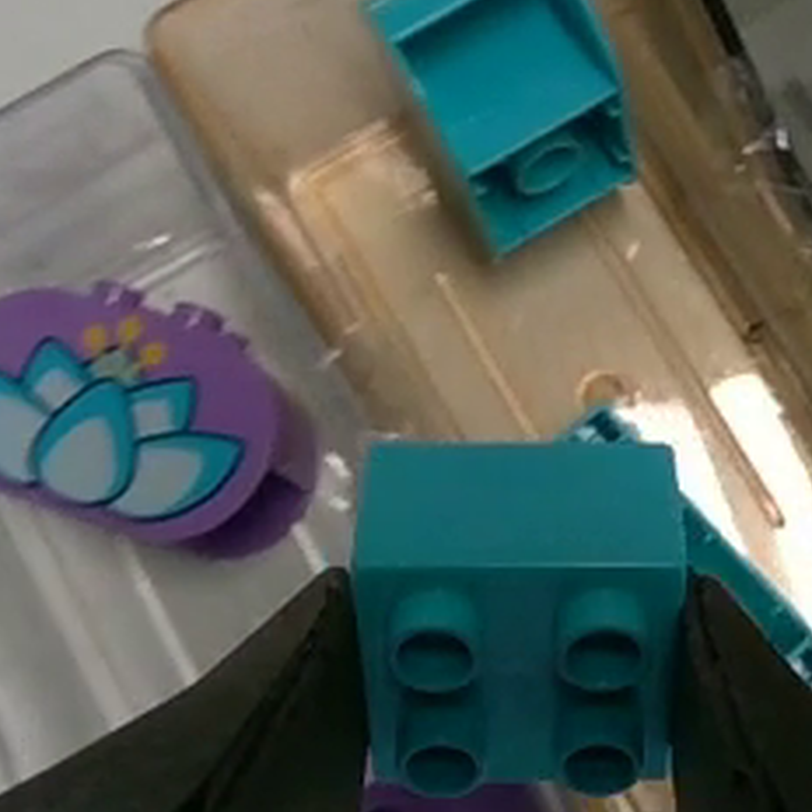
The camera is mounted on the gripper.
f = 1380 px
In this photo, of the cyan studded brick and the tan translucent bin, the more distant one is the tan translucent bin.
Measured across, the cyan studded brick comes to 0.03 m.
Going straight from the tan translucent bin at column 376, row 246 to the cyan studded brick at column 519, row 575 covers 0.17 m.
